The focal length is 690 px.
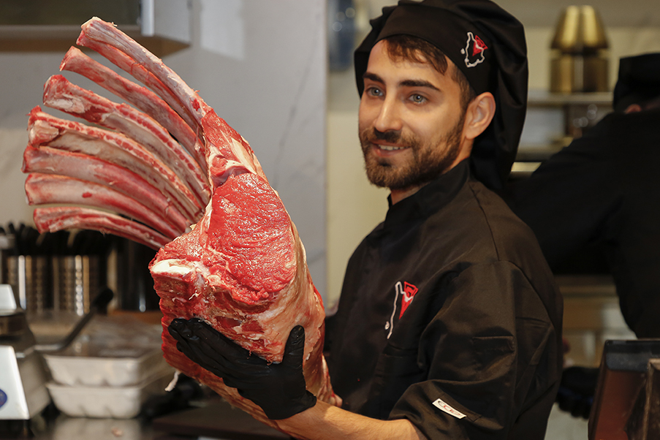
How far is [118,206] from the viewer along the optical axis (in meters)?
1.17

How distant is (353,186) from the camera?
3.33 metres

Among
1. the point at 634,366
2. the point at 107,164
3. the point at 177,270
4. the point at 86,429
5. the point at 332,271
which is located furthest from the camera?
the point at 332,271

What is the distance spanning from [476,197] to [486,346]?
352 mm

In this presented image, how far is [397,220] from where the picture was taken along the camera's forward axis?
137 centimetres

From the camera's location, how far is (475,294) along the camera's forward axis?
1.07 m

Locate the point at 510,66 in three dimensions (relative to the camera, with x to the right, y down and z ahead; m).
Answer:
(0.35, -0.30, 1.33)

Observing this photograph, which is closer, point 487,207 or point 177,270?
point 177,270

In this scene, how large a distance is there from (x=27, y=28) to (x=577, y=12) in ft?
7.41

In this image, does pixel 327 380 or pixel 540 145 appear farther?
pixel 540 145

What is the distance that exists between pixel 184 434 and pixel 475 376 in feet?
2.58

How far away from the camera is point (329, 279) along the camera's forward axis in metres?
3.13

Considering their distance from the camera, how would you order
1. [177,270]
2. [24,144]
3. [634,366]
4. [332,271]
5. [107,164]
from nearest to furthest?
[177,270], [634,366], [107,164], [24,144], [332,271]

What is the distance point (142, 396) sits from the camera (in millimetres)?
1623

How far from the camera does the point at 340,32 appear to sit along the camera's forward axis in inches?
128

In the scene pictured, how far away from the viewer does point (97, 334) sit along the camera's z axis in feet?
5.84

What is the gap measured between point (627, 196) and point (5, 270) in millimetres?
1747

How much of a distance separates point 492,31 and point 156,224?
726 millimetres

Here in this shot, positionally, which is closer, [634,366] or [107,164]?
[634,366]

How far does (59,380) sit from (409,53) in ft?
3.66

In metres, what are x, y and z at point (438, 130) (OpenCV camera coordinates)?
(0.20, -0.17, 1.27)

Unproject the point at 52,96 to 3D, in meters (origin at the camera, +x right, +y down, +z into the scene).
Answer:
(-0.45, -0.20, 1.08)

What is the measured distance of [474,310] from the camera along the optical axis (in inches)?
41.4
